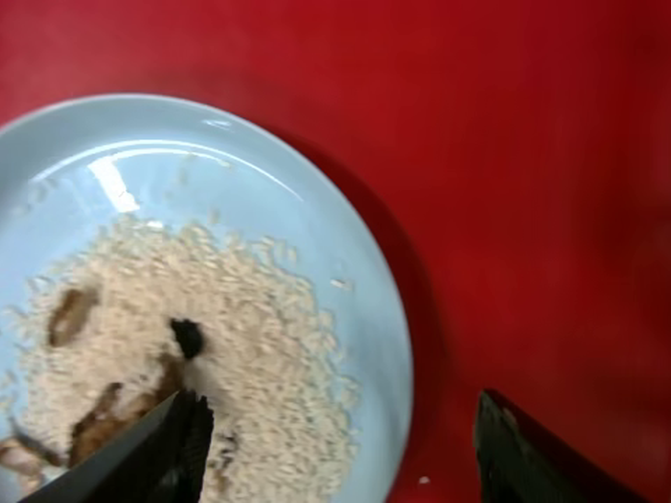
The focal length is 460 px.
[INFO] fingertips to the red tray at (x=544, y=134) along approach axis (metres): 0.088
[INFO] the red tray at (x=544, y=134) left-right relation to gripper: right
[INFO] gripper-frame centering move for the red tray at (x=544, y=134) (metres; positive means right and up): [0.071, 0.040]
